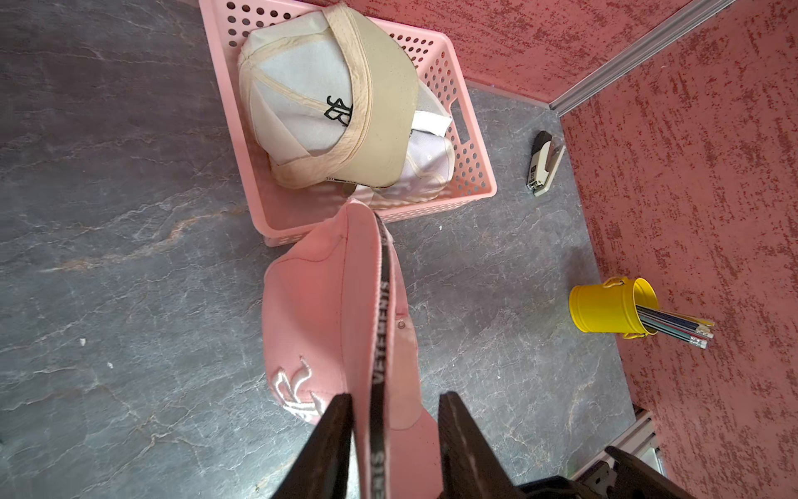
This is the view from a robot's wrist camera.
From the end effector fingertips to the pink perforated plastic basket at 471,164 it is 0.414 m.
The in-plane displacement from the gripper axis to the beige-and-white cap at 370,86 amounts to 0.033 m left and 0.098 m up.
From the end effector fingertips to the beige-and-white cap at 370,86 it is 0.373 m.
